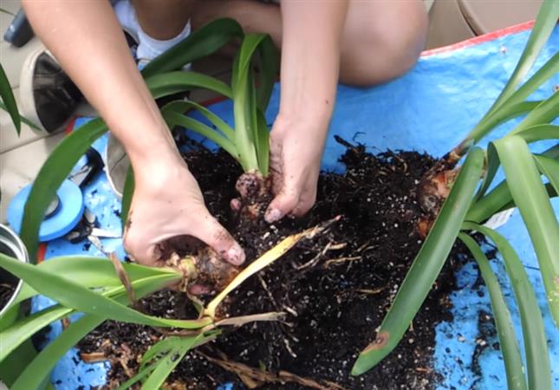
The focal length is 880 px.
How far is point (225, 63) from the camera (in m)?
1.508
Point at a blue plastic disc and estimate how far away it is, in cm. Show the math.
Location: (56, 217)
Edges: (7, 217), (82, 206)
Apparent span = sqrt((82 - 7)**2 + (217 - 206)**2) = 76 px
Physical span ~ 11.2 cm
Depth = focal length * physical span / apparent span = 880 * 11.2 / 76 = 129.7 cm
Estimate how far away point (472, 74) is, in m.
1.425
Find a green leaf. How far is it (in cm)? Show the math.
Location: (425, 265)
Edges: (357, 374), (482, 151)
Apparent span = sqrt((482 - 357)**2 + (374 - 151)**2) = 256 px
Physical span ~ 27.1 cm
Depth = focal length * physical span / apparent span = 880 * 27.1 / 256 = 93.2 cm
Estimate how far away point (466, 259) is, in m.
1.233
